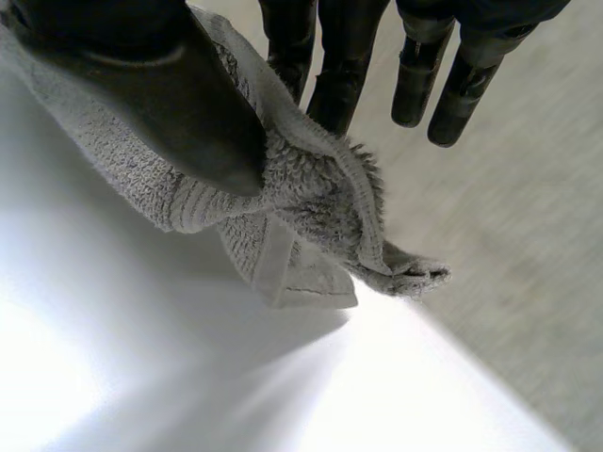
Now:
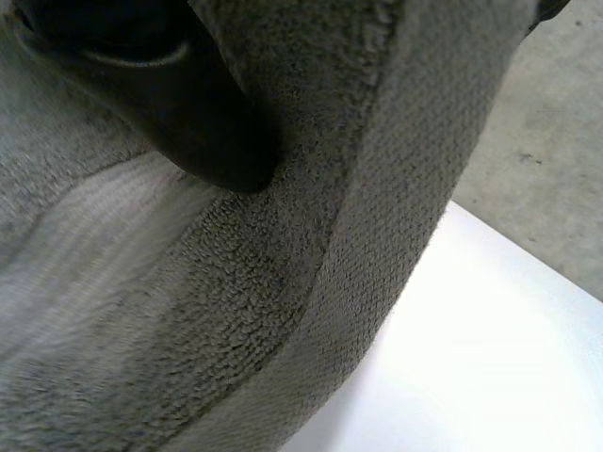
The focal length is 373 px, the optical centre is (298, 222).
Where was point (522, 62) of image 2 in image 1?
[512, 218]
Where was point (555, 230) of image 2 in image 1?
[532, 369]
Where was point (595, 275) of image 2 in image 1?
[566, 418]
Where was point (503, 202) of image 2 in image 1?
[487, 335]
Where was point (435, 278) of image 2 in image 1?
[424, 418]
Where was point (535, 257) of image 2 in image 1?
[512, 390]
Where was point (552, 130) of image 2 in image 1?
[534, 280]
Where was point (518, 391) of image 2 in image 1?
out of view
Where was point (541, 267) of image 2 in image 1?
[517, 404]
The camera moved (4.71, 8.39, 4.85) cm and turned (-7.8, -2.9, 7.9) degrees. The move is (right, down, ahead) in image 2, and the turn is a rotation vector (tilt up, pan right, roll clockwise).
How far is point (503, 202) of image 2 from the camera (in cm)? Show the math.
Match in image 1: (487, 335)
Lens distortion: small
Without the rotation = (487, 335) rotated by (7.8, 2.9, -7.9) degrees = (516, 256)
Disparity in y = 256 - 202 = 54 px
Pixels from centre = 256 - 222 = 34 px
Depth = (focal length · move down - pixels from centre · move ahead) / disparity = (373 · 8.39 - 34 · 4.85) / 54 = (3129.47 - 164.9) / 54 = 2964.57 / 54 = 54.9 cm
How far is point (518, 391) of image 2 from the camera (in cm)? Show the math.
Match in image 1: out of view, so can't triangulate
Depth ≈ 31.3 cm
